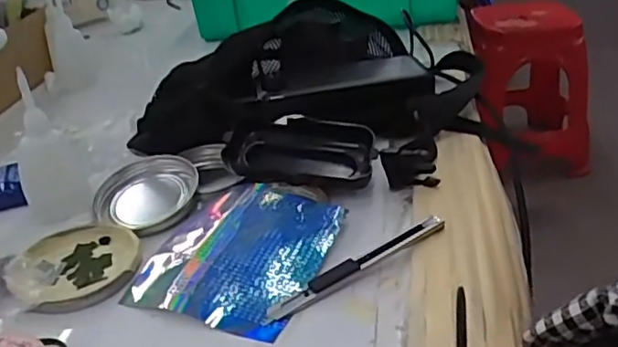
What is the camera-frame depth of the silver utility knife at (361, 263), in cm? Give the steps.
Edge pixels: (266, 317), (440, 217)
Actual size parallel to the image plane ≈ 12.1 cm
Size in the image = √((440 − 266)² + (317 − 217)²) = 201 px
Focal length ≈ 620 px
Distance from the camera = focal length × actual size ÷ size in the image = 620 × 12.1 ÷ 201 = 37.3 cm
